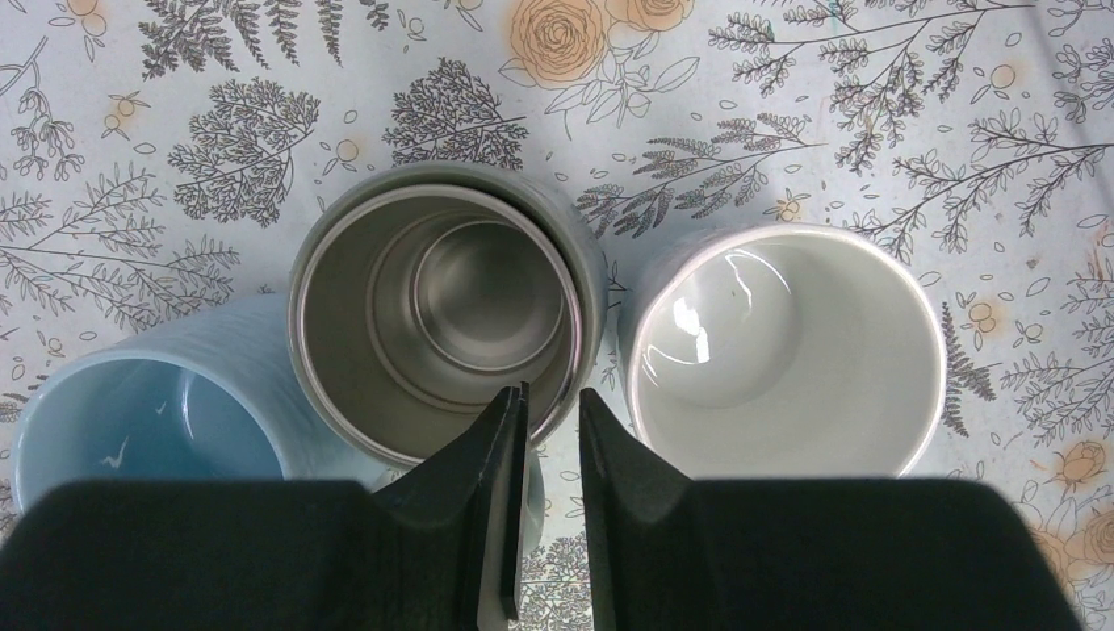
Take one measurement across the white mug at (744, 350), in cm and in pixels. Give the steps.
Actual size ~ 8.6 cm
Edges: (626, 352), (945, 349)
Apparent size = sqrt((945 - 626)**2 + (352 - 349)**2) = 319 px
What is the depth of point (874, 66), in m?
0.220
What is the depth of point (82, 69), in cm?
23.3
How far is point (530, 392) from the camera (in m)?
0.179
